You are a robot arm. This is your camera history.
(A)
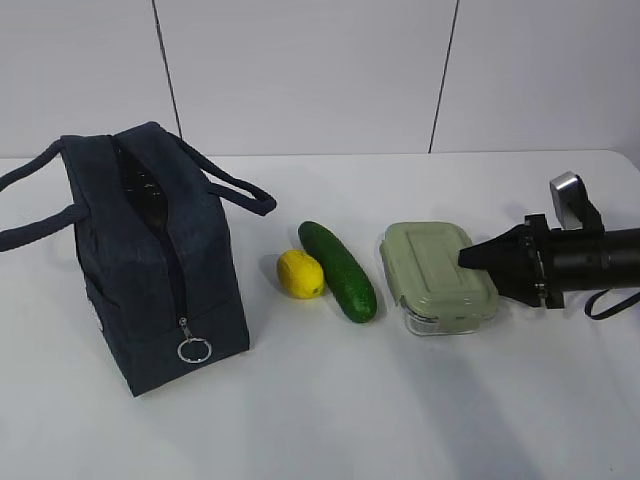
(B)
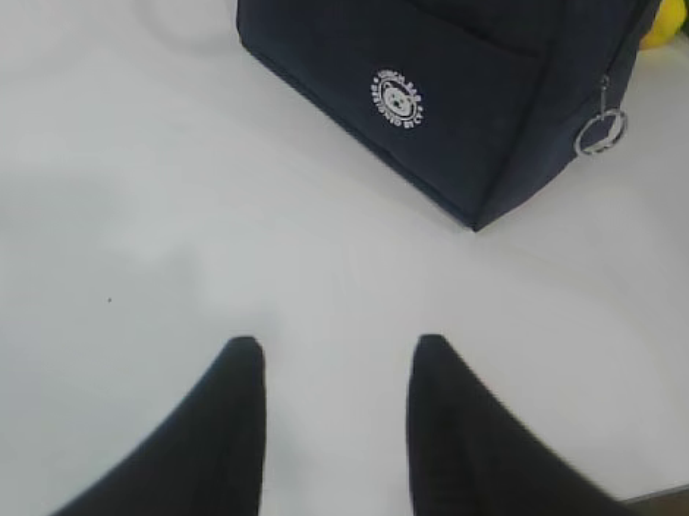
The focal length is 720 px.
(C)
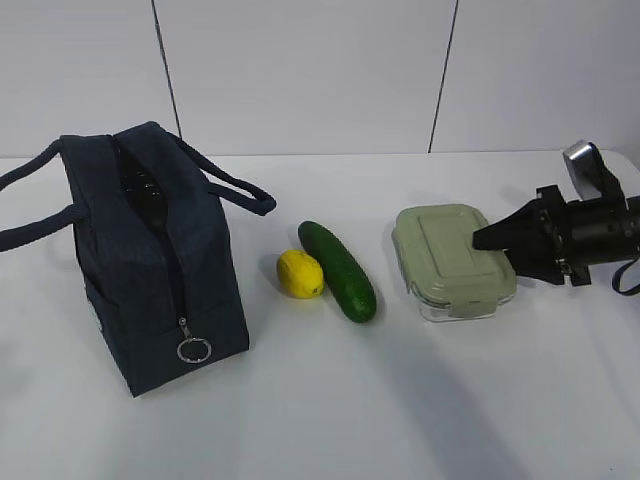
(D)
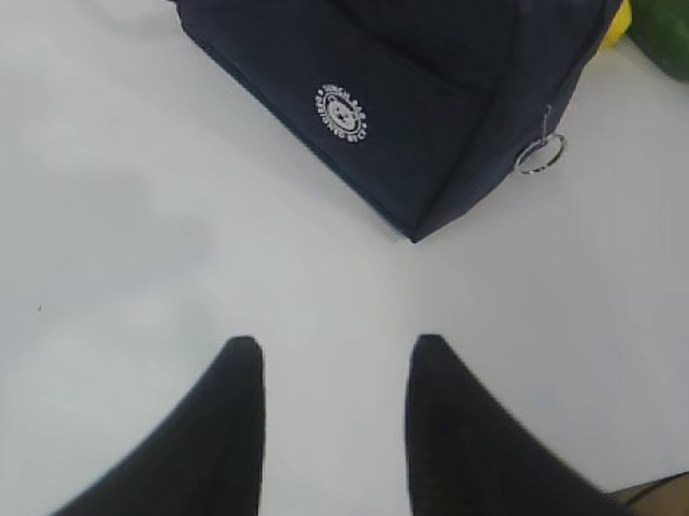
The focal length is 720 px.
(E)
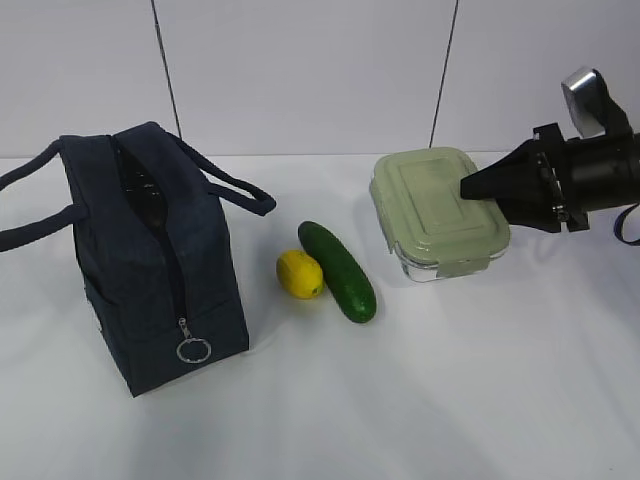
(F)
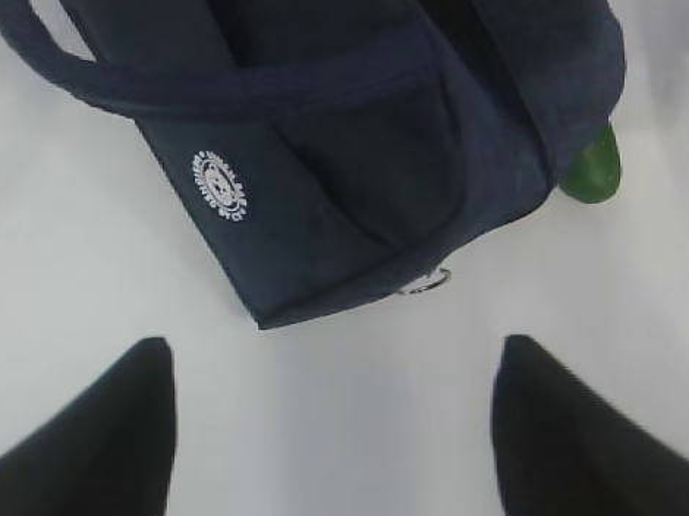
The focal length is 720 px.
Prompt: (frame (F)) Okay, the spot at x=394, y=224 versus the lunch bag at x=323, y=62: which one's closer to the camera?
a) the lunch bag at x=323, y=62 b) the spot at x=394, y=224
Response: a)

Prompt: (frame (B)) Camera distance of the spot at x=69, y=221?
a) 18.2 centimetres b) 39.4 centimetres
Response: b)

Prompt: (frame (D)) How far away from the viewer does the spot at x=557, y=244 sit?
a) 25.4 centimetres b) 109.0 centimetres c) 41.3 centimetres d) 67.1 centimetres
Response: c)

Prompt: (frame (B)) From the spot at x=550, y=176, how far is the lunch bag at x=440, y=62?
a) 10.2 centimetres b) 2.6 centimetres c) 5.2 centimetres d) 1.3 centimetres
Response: a)

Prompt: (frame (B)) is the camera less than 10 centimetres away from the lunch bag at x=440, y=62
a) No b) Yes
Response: a)

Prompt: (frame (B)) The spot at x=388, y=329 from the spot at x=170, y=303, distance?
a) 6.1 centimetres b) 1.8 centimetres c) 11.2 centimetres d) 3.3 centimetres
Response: c)

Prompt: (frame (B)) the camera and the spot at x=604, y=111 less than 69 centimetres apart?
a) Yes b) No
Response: a)

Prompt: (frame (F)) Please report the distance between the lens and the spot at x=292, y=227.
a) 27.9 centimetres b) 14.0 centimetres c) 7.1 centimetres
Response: a)

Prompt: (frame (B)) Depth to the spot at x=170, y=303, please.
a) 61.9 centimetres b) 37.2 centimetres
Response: b)

